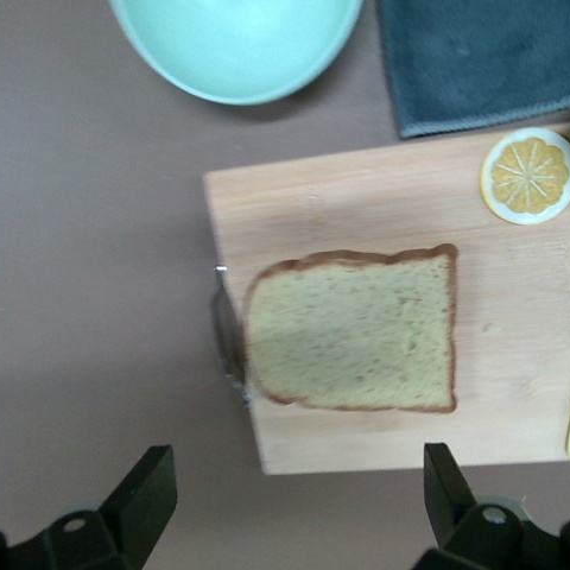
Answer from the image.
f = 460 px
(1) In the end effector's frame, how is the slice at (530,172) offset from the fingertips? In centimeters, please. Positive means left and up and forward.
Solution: -13.4, 11.5, 12.8
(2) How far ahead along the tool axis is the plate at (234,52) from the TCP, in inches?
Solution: 5.4
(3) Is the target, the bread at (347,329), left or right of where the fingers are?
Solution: right
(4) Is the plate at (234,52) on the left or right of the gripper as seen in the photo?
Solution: left
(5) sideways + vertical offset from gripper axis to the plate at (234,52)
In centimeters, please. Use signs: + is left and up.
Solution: 4.6, 18.8
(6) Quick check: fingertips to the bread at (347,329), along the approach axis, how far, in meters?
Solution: 0.150
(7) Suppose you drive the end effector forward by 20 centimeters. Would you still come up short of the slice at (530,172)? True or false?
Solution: false
